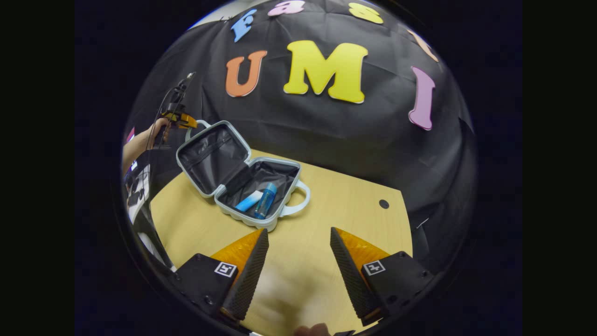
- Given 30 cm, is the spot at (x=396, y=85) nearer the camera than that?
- no
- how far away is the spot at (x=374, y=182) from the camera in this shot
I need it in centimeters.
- Maybe 65.5 cm.
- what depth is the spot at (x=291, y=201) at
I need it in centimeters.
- Somewhere near 51.5 cm.
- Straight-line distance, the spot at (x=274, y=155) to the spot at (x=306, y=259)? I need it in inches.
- ~24.0 in
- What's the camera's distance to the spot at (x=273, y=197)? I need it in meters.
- Roughly 0.472 m from the viewpoint.
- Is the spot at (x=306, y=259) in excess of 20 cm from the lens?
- yes
